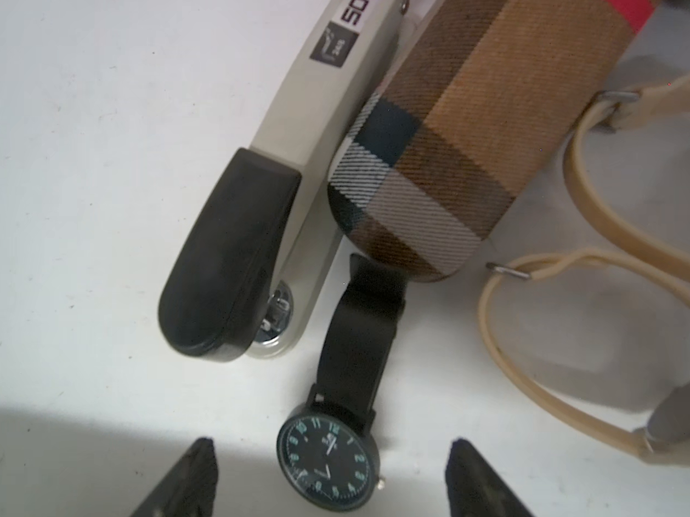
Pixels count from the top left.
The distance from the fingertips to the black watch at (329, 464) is 5.4 cm.
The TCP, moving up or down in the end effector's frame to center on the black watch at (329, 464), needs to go 4.4 cm down.
